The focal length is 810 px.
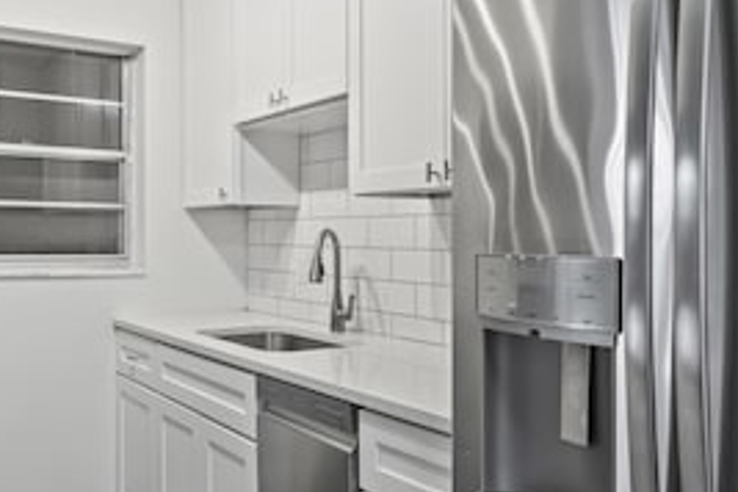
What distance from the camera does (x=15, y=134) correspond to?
126 inches

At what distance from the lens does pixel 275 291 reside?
3.47 metres

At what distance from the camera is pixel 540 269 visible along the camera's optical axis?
3.70 ft

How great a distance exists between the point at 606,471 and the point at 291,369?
1.12 metres

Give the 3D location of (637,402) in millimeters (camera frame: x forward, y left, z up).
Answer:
(966, -297, -176)

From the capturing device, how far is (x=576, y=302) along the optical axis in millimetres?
1073

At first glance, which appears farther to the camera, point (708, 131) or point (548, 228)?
point (548, 228)

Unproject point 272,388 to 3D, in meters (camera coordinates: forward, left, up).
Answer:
(2.20, 0.27, -0.39)

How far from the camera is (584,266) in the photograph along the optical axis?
3.50ft

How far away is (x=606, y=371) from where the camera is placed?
1086mm

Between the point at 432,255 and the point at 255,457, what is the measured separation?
32.8 inches

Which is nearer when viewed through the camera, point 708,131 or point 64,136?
point 708,131

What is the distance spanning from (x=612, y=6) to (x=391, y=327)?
1829 millimetres

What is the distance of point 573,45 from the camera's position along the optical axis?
110cm

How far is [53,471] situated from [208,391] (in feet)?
3.48

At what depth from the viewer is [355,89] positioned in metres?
2.38

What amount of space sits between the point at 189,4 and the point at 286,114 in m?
1.00

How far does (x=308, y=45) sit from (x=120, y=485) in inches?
76.3

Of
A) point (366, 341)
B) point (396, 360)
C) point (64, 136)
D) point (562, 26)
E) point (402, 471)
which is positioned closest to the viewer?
point (562, 26)

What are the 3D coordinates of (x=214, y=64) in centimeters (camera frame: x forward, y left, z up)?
(321, 64, 74)

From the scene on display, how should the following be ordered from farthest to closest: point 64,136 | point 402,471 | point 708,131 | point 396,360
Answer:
1. point 64,136
2. point 396,360
3. point 402,471
4. point 708,131

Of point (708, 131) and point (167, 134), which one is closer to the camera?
point (708, 131)

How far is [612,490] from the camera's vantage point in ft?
3.47
